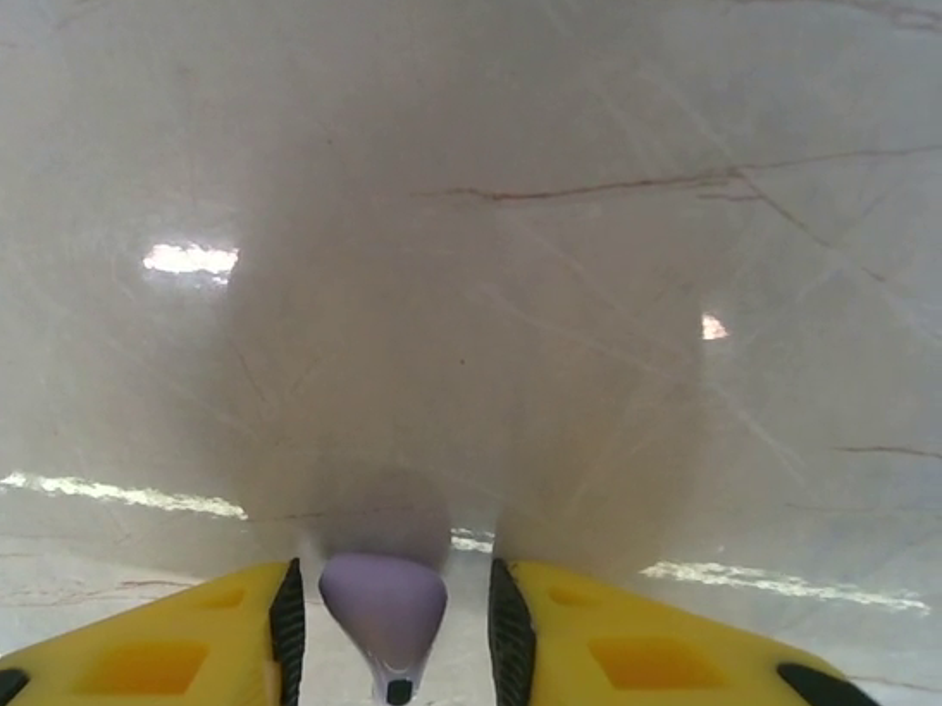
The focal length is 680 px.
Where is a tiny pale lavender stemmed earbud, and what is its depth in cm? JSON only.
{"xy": [386, 601], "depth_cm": 8.5}
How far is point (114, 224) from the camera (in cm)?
7.1
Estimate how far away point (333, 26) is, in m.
0.06
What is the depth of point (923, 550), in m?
0.08
